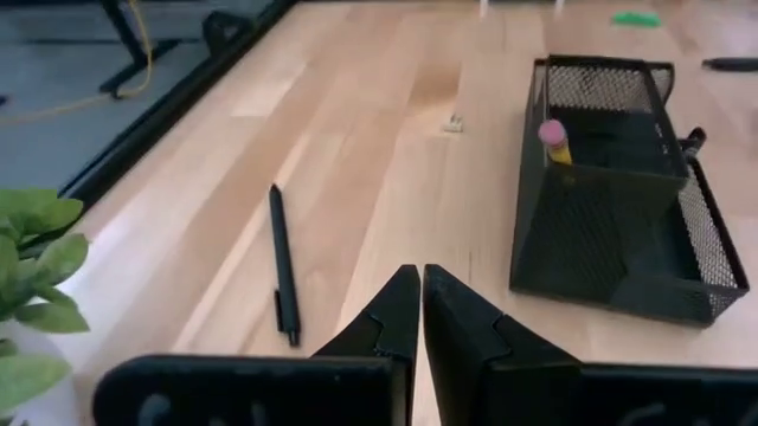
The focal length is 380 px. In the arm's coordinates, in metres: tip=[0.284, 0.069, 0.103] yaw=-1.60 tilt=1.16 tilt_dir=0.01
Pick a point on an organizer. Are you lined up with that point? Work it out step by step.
Organizer: pixel (624, 247)
Spot straight below the gripper: (423, 423)
Offset right in the picture ≈ 0.102 m
Offset up in the picture ≈ 0.057 m
Picture right, in the arm's axes = (cos(yaw), sin(yaw)) = (cos(-1.60), sin(-1.60)) = (-0.029, -1.000)
Picture up, in the arm's axes = (-sin(yaw), cos(yaw)) = (1.000, -0.029)
Move = offset right × picture right + offset up × picture up = 0.102 × (-0.029, -1.000) + 0.057 × (1.000, -0.029) = (0.054, -0.104) m
New position = tip + move = (0.284, 0.069) + (0.054, -0.104) = (0.338, -0.035) m
Length of the move = √(0.054² + (-0.104)²) = 0.117 m
Lined up (within 0.02 m)? 0.117 ≥ 0.02, so no
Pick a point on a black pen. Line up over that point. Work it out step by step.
Black pen: pixel (286, 297)
Spot straight below the gripper: (423, 423)
Offset right in the picture ≈ -0.080 m
Offset up in the picture ≈ 0.074 m
Picture right, in the arm's axes = (cos(yaw), sin(yaw)) = (cos(-1.60), sin(-1.60)) = (-0.029, -1.000)
Picture up, in the arm's axes = (-sin(yaw), cos(yaw)) = (1.000, -0.029)
Move = offset right × picture right + offset up × picture up = -0.080 × (-0.029, -1.000) + 0.074 × (1.000, -0.029) = (0.076, 0.078) m
New position = tip + move = (0.284, 0.069) + (0.076, 0.078) = (0.360, 0.147) m
Length of the move = √(0.076² + 0.078²) = 0.109 m
Lined up before moving (within 0.02 m)? 0.109 ≥ 0.02, so no
